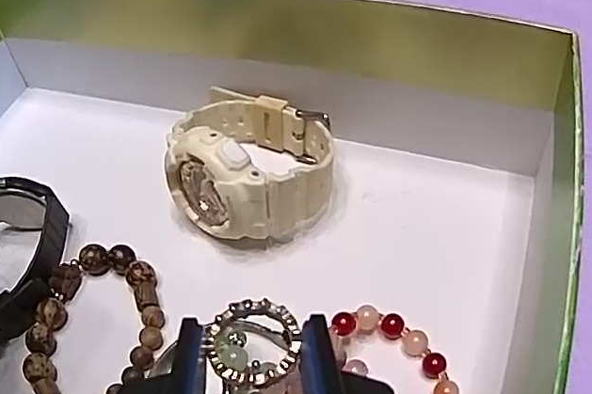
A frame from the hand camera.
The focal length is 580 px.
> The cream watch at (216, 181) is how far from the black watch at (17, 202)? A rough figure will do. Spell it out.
nine centimetres
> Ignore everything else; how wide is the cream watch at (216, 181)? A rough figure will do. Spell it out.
six centimetres
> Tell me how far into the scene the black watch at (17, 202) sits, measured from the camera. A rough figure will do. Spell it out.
twenty-three centimetres
